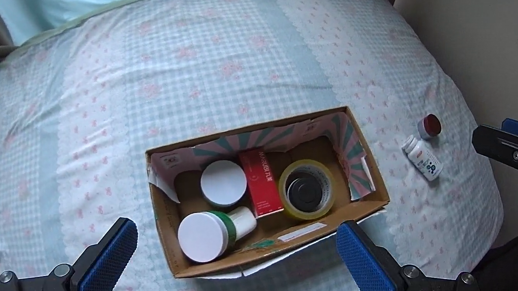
1. how long the red carton seen at column 263, row 182 in real life
Answer in mm. Reply in plain English.
Looks like 103 millimetres.
2. Seen from the camera, which is farther off, the small red-capped jar seen at column 429, row 126 or the red carton seen at column 263, row 182? Reply in plain English.
The small red-capped jar, by depth.
3. How wide must the gripper open to fit around the white-lidded jar seen at column 223, row 182? Answer in mm. Reply in plain English.
That'd be about 68 millimetres.
4. What's the camera depth reading for the cardboard box seen at column 364, row 209? Answer in mm. Reply in plain English.
Looks like 303 millimetres.
5. How much distance separates the camera from the yellow tape roll seen at column 308, row 188? Answer in mm. Reply in plain English.
The camera is 347 millimetres from the yellow tape roll seen at column 308, row 188.
